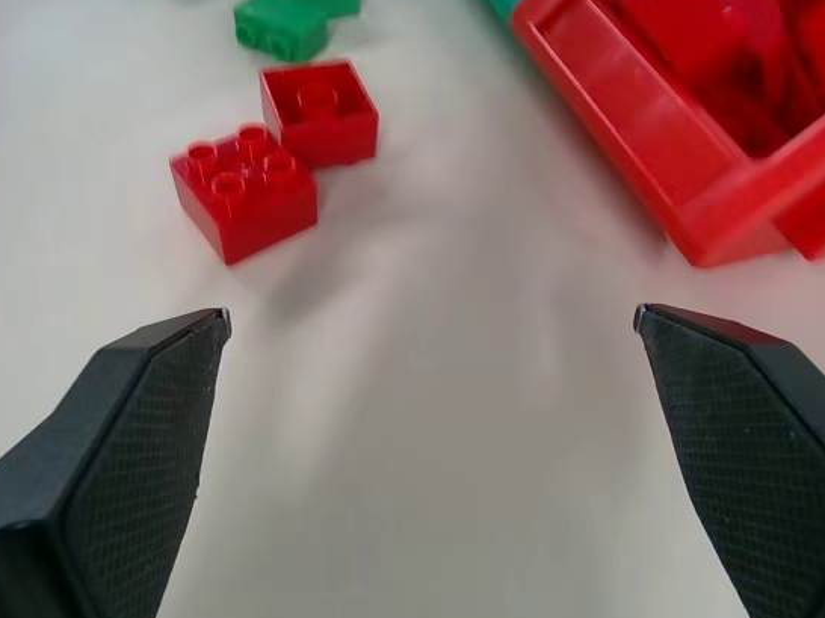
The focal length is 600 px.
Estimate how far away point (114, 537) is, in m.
0.06
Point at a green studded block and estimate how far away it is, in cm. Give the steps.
Pixel: (284, 27)
Edge pixels: (235, 9), (325, 44)
Apparent span = √((325 - 235)² + (44 - 9)²) = 97 px
Real span ≈ 3.6 cm
Distance = focal length · real span / apparent span = 600 · 3.6 / 97 = 22.3 cm
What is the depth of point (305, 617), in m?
0.12
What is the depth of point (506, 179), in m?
0.20
